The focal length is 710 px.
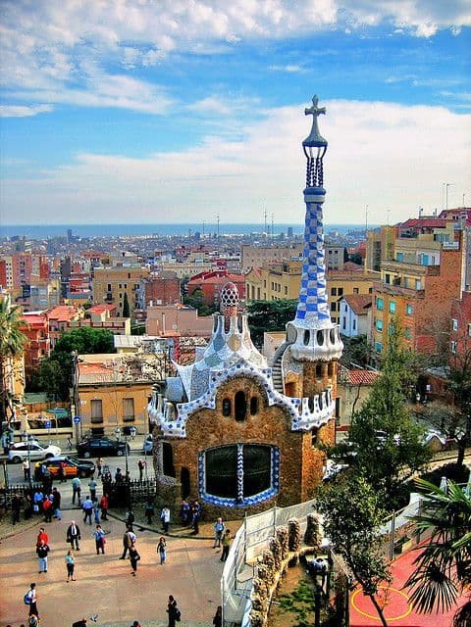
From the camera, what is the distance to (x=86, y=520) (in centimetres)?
2381

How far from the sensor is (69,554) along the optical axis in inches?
784

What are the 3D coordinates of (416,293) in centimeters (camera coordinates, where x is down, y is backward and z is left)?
(-138, -4862, -1243)

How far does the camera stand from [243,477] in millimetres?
24312

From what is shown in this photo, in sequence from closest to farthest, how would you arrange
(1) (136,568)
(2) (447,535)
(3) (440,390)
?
(2) (447,535) → (1) (136,568) → (3) (440,390)

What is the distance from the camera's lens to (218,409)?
23844 millimetres

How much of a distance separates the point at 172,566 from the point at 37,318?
47.1m

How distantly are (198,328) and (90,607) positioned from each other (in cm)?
4372

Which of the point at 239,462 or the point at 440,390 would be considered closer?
the point at 239,462

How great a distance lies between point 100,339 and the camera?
55594 millimetres

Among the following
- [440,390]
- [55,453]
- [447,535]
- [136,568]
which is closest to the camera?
[447,535]

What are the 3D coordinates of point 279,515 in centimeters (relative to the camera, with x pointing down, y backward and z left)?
(614, -2145, -132)

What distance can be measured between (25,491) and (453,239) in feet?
129

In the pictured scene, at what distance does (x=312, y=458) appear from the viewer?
25.1 metres

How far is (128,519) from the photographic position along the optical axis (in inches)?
893

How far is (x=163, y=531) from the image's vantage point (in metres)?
23.2

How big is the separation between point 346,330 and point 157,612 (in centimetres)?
4604

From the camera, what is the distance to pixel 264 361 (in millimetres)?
25531

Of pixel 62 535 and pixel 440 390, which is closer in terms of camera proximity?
pixel 62 535

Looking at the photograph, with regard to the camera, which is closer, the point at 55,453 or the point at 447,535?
the point at 447,535

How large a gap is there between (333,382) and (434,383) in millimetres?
18339

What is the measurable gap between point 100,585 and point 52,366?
29.2m

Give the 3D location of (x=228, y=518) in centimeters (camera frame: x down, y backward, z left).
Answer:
(702, -2419, 25)
